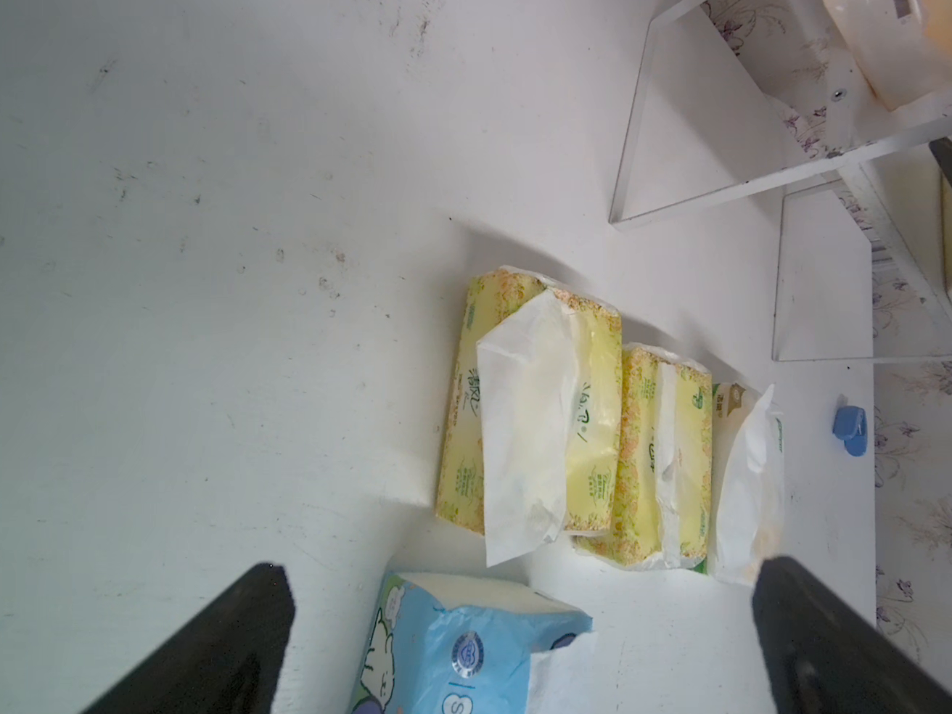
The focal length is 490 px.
So in this frame, is the gripper off to the right or the left of the yellow packs?
A. right
B. left
B
In the picture, do the jaws of the gripper sit to the left or to the right of the light blue pack?
A. right
B. left
A
Which direction in the image, down or up, should the light blue pack be moved toward the yellow packs?
A. up
B. down
A
